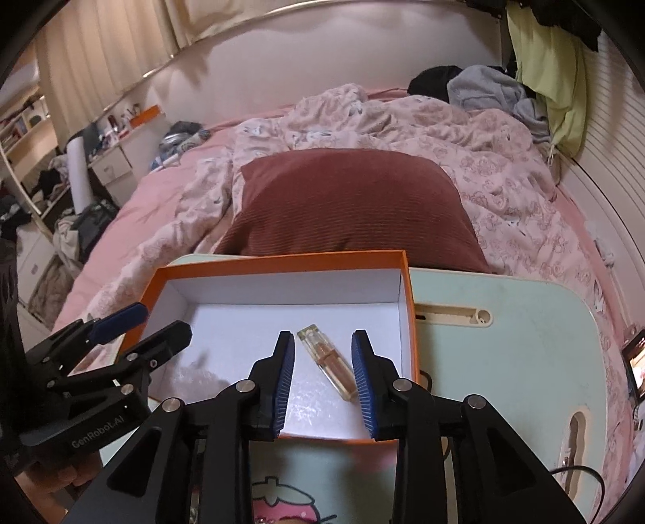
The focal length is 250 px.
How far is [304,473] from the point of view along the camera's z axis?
0.139 m

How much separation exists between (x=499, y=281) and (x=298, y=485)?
0.845ft

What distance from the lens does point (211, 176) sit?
56.6 cm

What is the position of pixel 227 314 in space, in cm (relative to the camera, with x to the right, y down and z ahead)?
(-9.9, 4.2, 24.6)

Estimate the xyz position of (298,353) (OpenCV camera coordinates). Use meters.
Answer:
(-0.020, 0.067, 0.203)

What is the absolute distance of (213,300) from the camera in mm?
250

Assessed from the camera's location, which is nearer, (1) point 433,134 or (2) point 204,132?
(1) point 433,134

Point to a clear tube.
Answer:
[329, 361]

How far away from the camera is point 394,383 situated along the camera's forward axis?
0.079 metres

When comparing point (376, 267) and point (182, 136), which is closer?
point (376, 267)

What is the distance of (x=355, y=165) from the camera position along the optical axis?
25.9 centimetres

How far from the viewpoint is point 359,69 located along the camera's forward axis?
33.12 inches

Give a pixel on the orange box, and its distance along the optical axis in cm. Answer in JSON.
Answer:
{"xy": [407, 298], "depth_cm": 15.3}

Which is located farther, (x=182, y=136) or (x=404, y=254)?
(x=182, y=136)

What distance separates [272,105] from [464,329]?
1308 millimetres

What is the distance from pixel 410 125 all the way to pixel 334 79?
22.59 inches

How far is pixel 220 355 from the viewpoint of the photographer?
21.6 centimetres

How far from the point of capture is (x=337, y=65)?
2.761 ft

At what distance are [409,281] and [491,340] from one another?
0.350 feet
